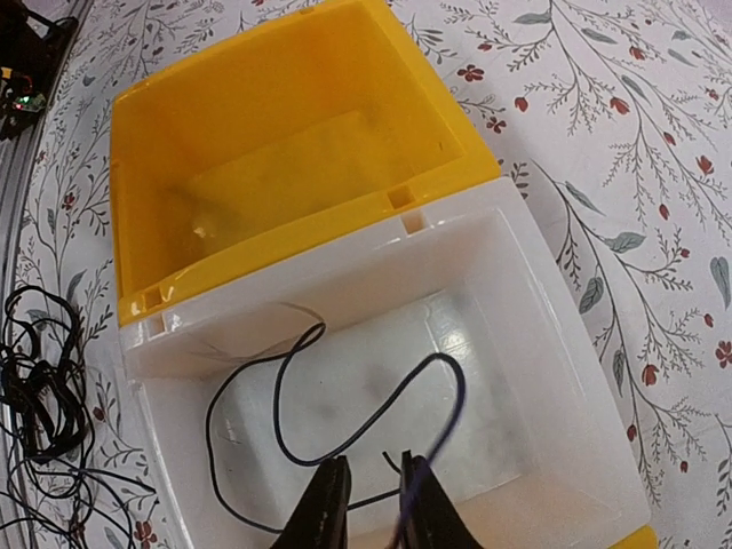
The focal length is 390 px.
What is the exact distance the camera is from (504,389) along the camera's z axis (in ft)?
0.547

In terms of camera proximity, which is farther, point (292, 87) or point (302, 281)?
point (292, 87)

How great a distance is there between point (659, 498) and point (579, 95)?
9.70 inches

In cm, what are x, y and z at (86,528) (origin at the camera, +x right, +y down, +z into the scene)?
(-18.0, 16.4, 16.6)

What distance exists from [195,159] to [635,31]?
1.162 feet

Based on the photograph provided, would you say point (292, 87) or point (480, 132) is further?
point (480, 132)

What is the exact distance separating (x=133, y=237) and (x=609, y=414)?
0.690ft

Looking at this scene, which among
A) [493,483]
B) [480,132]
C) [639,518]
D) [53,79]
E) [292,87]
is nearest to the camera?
[639,518]

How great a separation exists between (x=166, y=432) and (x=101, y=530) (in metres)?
0.124

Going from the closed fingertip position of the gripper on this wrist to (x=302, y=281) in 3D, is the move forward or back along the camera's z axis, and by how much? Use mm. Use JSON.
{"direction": "forward", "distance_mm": 21}

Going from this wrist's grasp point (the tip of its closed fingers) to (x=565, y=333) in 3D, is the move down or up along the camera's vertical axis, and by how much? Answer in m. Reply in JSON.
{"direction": "up", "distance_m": 0.035}

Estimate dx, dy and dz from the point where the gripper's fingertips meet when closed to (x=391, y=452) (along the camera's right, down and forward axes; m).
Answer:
(0.010, 0.030, 0.072)

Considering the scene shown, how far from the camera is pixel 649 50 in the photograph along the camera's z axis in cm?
22.2

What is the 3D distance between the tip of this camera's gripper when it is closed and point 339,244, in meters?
0.066

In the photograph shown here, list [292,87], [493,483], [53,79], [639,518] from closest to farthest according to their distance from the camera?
[639,518] → [493,483] → [292,87] → [53,79]

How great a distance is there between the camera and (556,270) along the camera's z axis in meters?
0.105

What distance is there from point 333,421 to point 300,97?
0.548 feet

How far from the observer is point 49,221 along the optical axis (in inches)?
9.39

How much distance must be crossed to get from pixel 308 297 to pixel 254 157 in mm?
132

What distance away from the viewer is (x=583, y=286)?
0.179 m

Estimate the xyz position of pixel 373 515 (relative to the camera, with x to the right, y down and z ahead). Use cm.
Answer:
(0.3, 11.2, 15.6)

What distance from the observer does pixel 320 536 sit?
6.1 cm

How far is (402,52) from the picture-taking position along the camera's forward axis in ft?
0.450

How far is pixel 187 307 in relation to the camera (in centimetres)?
11.6

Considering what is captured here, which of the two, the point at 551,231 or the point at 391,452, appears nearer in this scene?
the point at 391,452

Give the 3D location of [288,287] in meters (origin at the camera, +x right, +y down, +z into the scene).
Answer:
(-0.023, 0.005, 0.115)

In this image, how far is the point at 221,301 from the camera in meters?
0.115
